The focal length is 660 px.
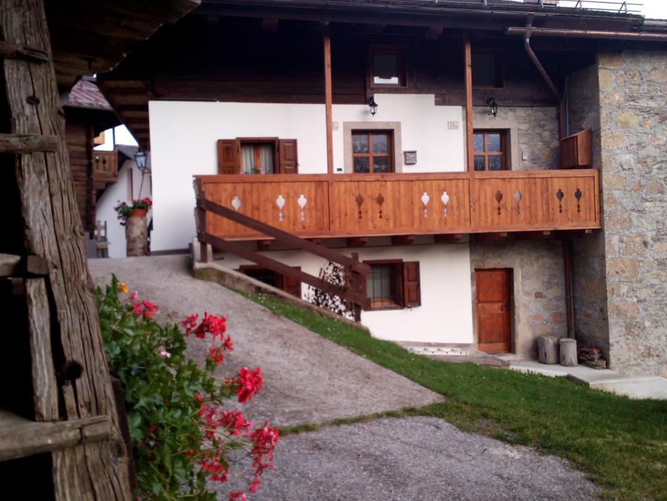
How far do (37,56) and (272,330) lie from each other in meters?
7.45

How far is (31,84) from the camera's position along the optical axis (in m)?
2.09

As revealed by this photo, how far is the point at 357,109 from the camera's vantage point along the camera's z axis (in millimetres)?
13835

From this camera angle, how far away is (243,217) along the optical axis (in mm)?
11210

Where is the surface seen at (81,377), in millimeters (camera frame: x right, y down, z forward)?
(-711, 358, 1845)

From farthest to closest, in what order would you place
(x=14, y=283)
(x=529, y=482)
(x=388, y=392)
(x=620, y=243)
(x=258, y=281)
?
(x=620, y=243), (x=258, y=281), (x=388, y=392), (x=529, y=482), (x=14, y=283)

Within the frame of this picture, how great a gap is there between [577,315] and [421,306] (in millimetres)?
3505

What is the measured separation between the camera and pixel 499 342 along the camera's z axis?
14.4 metres

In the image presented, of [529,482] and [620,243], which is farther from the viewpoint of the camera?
[620,243]

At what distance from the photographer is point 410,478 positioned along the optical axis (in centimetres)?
545

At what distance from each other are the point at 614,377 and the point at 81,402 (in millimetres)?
12805

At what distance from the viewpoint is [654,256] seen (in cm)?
1376

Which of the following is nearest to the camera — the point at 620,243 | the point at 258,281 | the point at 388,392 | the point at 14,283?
the point at 14,283

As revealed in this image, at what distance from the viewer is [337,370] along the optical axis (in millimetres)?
8405

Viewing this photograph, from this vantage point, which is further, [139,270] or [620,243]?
[620,243]

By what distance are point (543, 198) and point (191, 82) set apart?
739 cm

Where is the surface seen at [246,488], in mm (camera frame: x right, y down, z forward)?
(-664, 1809, 5030)

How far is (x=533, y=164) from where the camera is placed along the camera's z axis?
14.6 metres

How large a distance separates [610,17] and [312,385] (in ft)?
35.1

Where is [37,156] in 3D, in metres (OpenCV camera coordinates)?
(-0.91, -0.29, 1.98)

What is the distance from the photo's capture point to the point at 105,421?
1.80 m

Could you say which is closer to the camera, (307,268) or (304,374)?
(304,374)

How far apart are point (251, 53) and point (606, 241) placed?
816 centimetres
